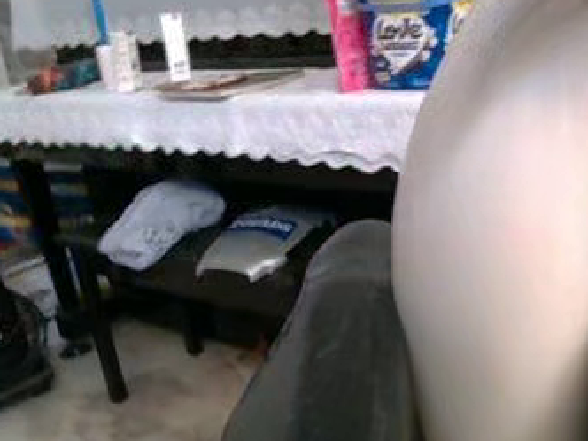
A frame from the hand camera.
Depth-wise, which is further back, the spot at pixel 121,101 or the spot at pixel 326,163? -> the spot at pixel 121,101
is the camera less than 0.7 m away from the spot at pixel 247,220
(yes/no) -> no
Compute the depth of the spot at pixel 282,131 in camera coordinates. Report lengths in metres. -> 1.18 m
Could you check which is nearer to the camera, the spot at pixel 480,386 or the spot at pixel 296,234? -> the spot at pixel 480,386
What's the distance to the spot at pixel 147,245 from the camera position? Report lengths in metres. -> 1.35 m
